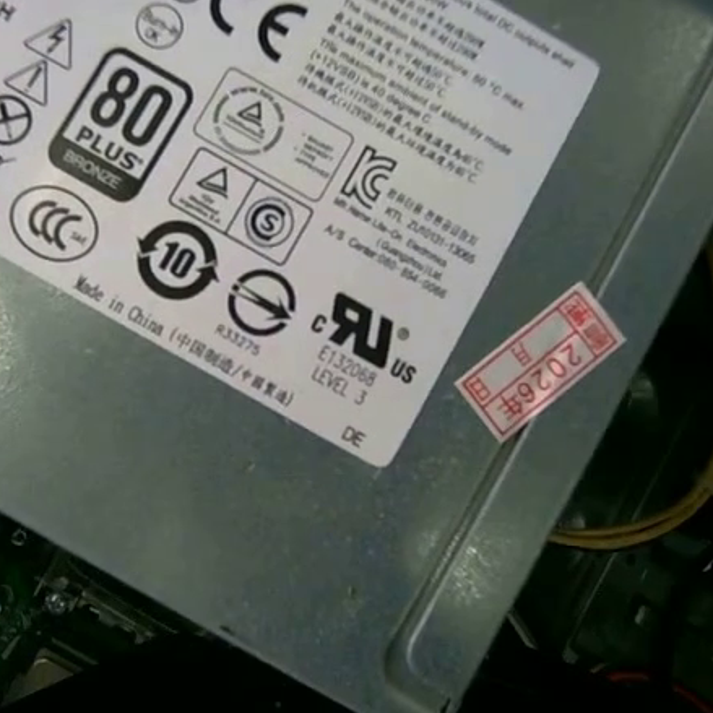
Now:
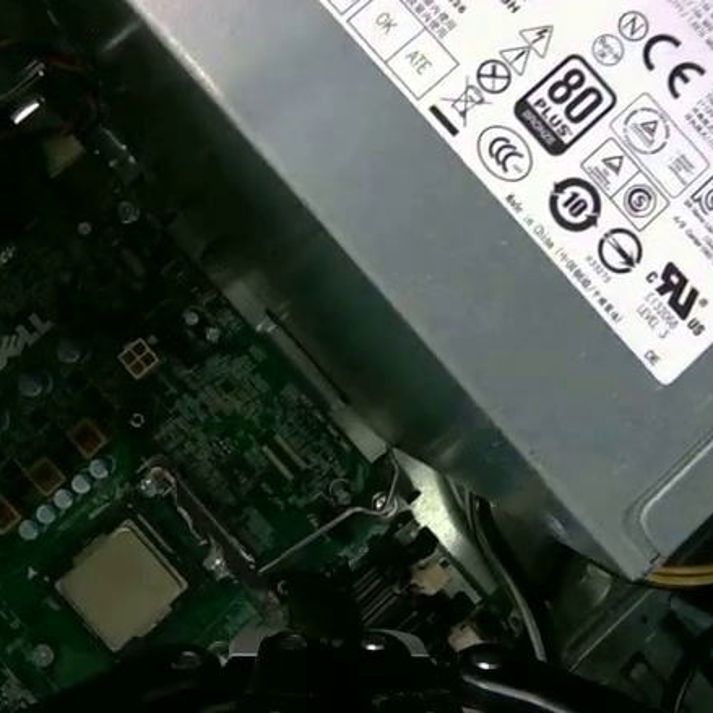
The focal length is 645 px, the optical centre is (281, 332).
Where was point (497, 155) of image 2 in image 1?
[44, 229]
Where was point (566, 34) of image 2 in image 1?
[92, 25]
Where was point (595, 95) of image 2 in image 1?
[159, 95]
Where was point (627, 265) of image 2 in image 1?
[279, 319]
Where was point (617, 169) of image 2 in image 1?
[224, 189]
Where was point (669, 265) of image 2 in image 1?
[340, 298]
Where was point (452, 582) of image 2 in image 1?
hidden
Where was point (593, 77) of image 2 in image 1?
[150, 71]
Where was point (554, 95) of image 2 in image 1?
[101, 115]
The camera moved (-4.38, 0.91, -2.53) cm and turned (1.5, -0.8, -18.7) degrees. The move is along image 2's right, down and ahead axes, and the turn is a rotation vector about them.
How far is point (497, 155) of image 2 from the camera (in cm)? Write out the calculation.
In image 1: (44, 229)
Lens distortion: small
With the camera's turn undone = (44, 229) rotated by (-1.5, 0.8, 18.7) degrees = (98, 178)
Parallax in x = 98 - 497 = -399 px
Pixels from centre = 98 - 281 = -183 px
Depth = (focal length * move right - pixels from centre * move ahead) / parallax = (645 * (-4.38) - (-183) * (-2.53)) / (-399) = (-2825.1 - 462.99) / (-399) = -3288.09 / (-399) = 8.2 cm
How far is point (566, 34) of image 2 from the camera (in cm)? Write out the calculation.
In image 1: (92, 25)
Lens distortion: small
With the camera's turn undone = (92, 25) rotated by (-1.5, 0.8, 18.7) degrees = (208, 4)
Parallax in x = 208 - 566 = -358 px
Pixels from centre = 208 - 281 = -73 px
Depth = (focal length * move right - pixels from centre * move ahead) / parallax = (645 * (-4.38) - (-73) * (-2.53)) / (-358) = (-2825.1 - 184.69) / (-358) = -3009.79 / (-358) = 8.4 cm
